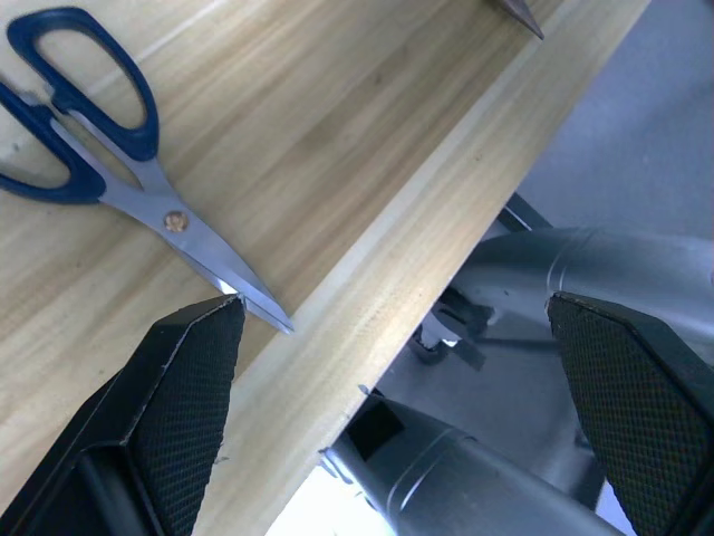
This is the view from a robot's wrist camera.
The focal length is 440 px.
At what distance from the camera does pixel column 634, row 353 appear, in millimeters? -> 69 millimeters
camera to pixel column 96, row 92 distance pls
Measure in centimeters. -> 20.6 centimeters
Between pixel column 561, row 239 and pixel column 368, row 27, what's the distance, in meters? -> 0.270 meters
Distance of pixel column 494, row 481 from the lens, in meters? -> 0.273 meters
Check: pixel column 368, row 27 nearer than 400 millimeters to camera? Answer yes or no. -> Yes
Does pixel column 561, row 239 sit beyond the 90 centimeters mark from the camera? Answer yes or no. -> No
